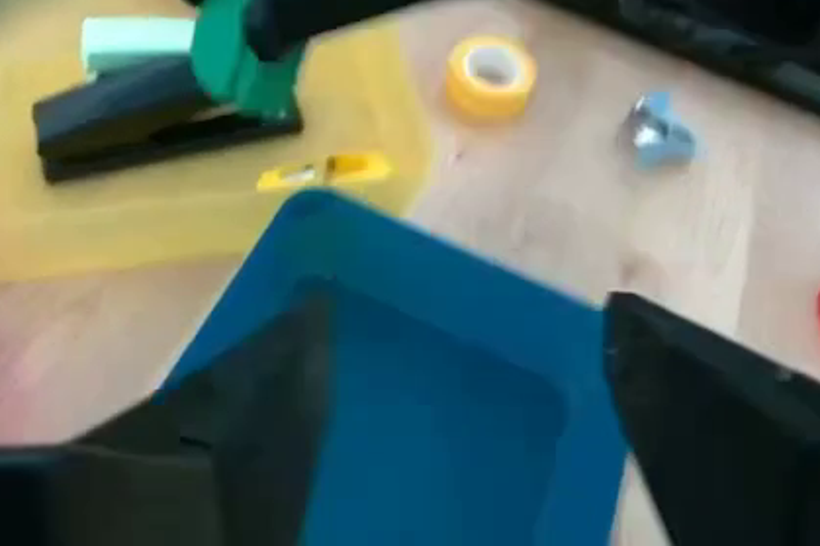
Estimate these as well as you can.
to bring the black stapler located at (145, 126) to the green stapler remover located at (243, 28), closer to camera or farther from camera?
closer
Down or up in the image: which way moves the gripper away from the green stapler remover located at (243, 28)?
down
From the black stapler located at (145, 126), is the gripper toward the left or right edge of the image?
right
